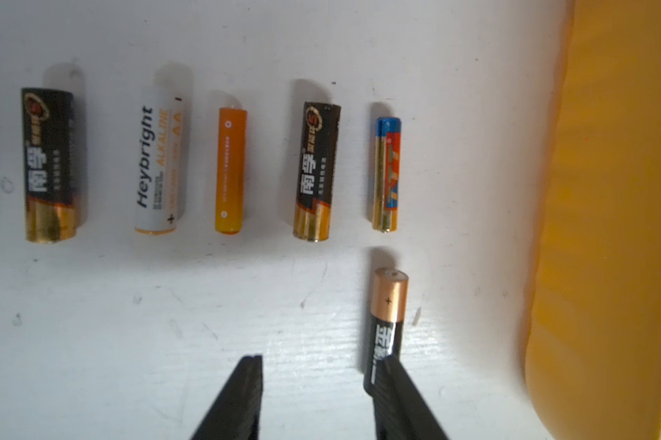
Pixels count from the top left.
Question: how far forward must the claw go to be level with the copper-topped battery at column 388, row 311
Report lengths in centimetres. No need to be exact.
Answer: about 3 centimeters

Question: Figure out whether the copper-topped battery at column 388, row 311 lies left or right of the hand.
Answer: right

